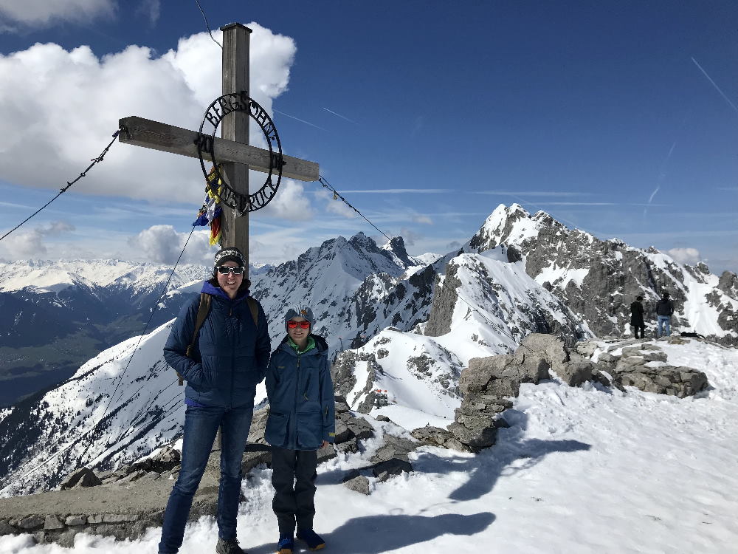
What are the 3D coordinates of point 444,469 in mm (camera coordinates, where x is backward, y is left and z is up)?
(-8844, -1632, -4147)

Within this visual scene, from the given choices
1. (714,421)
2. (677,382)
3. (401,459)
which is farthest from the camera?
(677,382)

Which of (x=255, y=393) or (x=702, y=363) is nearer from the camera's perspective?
(x=255, y=393)

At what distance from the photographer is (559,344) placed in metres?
16.1

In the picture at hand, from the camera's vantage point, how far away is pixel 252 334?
5387mm

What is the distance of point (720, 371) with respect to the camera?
16.8 metres

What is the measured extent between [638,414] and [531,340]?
192 inches

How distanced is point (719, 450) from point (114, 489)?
13812 mm

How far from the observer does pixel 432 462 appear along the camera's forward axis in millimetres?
9078

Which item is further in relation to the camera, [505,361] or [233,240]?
[505,361]

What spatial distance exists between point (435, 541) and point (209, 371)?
4.04 metres

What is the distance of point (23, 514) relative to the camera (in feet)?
18.7

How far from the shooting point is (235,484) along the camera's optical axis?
18.1 feet

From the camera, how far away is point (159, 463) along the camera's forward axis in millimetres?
8320

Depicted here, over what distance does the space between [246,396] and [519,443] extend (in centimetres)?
784

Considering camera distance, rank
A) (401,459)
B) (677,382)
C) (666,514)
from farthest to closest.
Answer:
(677,382)
(401,459)
(666,514)

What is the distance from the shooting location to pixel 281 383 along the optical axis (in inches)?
232

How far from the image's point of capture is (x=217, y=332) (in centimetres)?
513

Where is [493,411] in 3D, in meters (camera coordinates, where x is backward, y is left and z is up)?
(-11.52, -3.49, -3.76)

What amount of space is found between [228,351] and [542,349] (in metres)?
14.4

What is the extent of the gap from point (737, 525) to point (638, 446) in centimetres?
398

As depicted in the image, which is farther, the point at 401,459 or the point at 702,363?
the point at 702,363

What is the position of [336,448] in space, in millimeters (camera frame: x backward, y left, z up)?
(-8922, 699, -3734)
